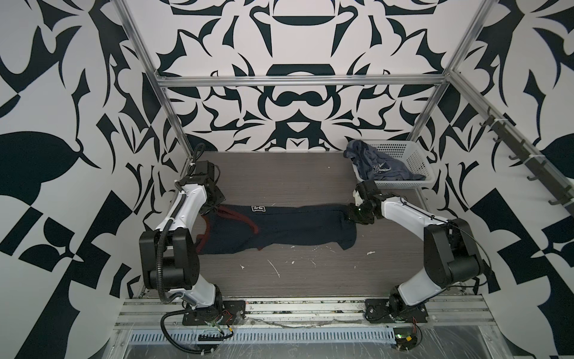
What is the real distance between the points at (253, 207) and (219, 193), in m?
0.215
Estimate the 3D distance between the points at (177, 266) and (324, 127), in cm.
93.3
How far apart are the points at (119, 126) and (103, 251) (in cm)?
40.5
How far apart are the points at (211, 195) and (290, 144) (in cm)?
62.8
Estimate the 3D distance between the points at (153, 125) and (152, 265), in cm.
69.1
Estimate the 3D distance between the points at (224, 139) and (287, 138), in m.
0.337
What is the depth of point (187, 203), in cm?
55.0
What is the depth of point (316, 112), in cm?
110.1
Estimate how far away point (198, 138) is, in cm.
121.1
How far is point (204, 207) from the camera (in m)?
0.799
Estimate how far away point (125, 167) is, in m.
0.798
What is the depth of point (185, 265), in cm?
45.4
